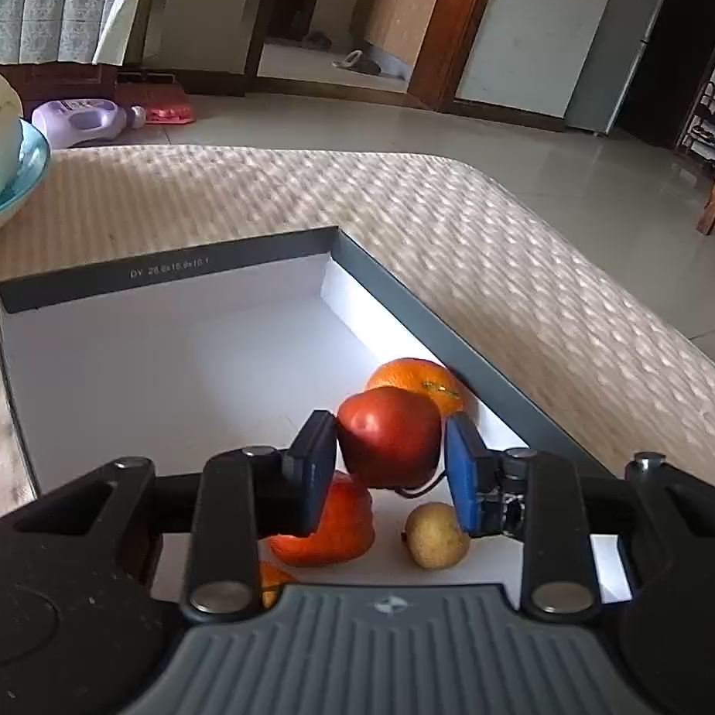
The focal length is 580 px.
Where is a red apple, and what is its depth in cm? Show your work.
Pixel: (390, 436)
Edge pixels: (381, 488), (395, 385)
Size in the image = √((395 − 381)² + (488 − 385)²) = 104 px
Real size ≈ 2.7 cm
Depth = focal length × real size / size in the image = 580 × 2.7 / 104 = 15.1 cm
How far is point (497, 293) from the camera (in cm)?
37.5
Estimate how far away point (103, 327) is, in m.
0.22
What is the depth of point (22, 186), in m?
0.27
